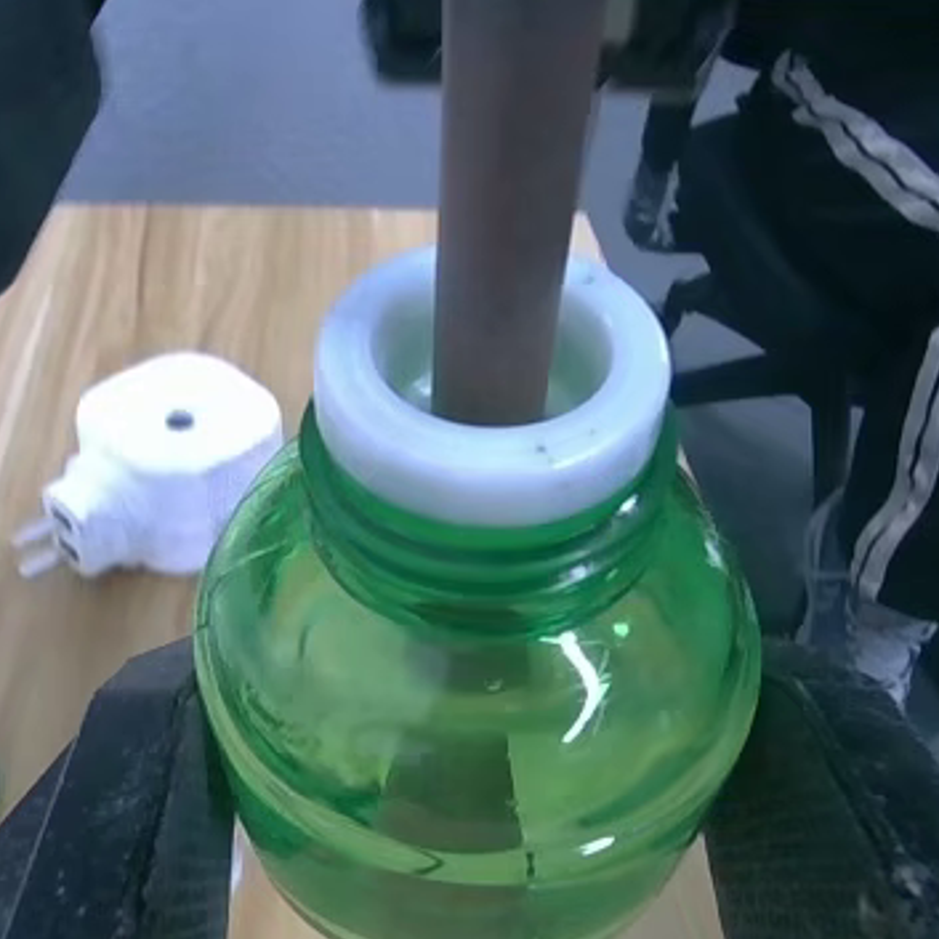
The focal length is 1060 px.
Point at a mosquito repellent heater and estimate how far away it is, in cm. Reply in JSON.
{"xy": [158, 469], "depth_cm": 29.1}
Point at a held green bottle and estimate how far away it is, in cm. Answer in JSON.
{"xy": [477, 719], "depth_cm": 6.8}
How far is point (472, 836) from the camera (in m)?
0.07
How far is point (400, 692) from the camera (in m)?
0.07
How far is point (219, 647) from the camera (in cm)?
7.5
